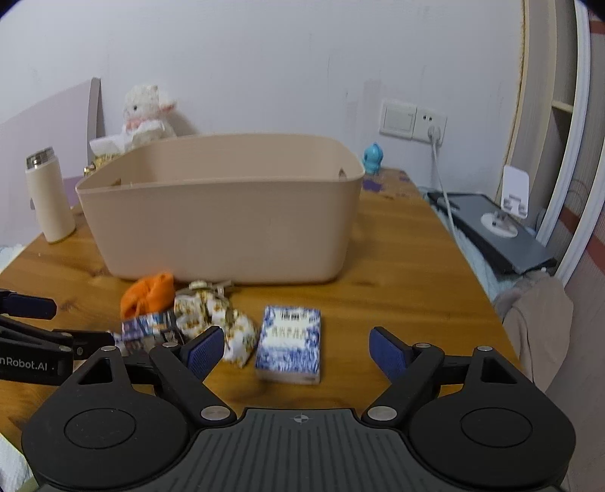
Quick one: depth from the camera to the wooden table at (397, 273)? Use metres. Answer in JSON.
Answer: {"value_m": 0.317}
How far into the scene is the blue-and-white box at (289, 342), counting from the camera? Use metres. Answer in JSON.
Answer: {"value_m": 0.206}
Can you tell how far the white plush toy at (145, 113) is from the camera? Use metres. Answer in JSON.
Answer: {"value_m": 0.516}
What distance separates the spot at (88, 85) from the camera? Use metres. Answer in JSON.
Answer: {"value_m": 0.501}
